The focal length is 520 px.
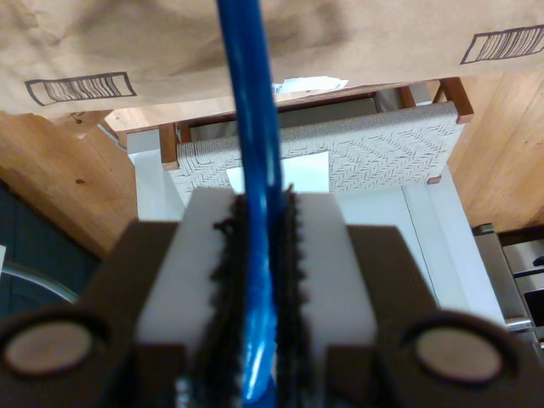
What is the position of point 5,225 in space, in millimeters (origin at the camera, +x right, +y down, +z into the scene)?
(-924, 80, 1769)

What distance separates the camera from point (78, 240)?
230.1cm

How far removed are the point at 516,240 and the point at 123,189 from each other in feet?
7.479

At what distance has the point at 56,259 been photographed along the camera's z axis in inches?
82.14

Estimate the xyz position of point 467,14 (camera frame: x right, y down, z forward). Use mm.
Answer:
(133, -132, 367)

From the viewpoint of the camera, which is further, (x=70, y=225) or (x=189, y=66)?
(x=70, y=225)

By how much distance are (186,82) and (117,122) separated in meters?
0.240

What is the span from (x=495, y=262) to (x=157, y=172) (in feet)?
6.450

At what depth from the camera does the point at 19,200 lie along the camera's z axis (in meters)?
1.892

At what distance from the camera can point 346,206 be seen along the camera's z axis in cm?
167.2

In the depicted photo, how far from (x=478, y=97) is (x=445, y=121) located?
25.17 inches

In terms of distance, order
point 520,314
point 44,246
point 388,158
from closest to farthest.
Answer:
point 388,158, point 44,246, point 520,314

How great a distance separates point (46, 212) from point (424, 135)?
58.45 inches

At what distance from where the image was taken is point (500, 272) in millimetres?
2778

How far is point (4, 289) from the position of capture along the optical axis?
172.5 centimetres

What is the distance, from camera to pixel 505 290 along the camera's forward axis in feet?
8.978

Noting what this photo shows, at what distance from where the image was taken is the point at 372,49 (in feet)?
1.262

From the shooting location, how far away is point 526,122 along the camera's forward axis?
2.011 m

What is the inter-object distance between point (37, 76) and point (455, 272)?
4.452ft

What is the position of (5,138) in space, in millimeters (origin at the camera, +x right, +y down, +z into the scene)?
(-853, -198, 1633)

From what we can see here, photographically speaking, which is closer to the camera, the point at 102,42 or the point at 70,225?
the point at 102,42

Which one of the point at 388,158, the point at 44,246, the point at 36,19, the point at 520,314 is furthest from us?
the point at 520,314

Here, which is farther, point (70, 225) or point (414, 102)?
point (70, 225)
